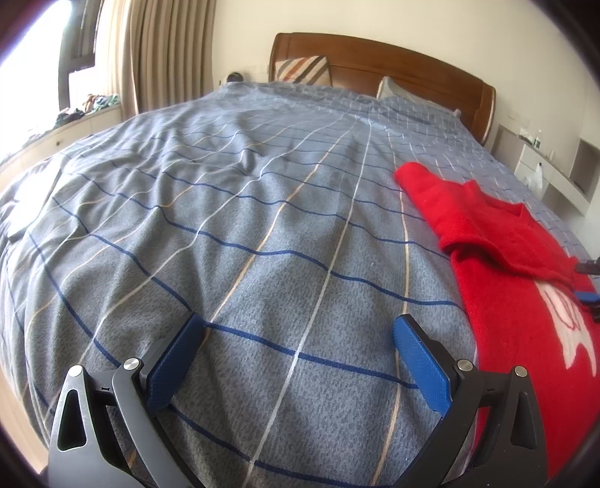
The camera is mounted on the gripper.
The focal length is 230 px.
Between the point at (368, 198) and the point at (236, 437), the object deeper in the scene is the point at (368, 198).
Between the point at (412, 76) and the point at (182, 100), the object deeper in the scene is the point at (182, 100).
Between the point at (357, 83) and the point at (242, 186), the object deeper in the scene is the point at (357, 83).
The z-distance from the camera to the point at (373, 104) is 1.02 m.
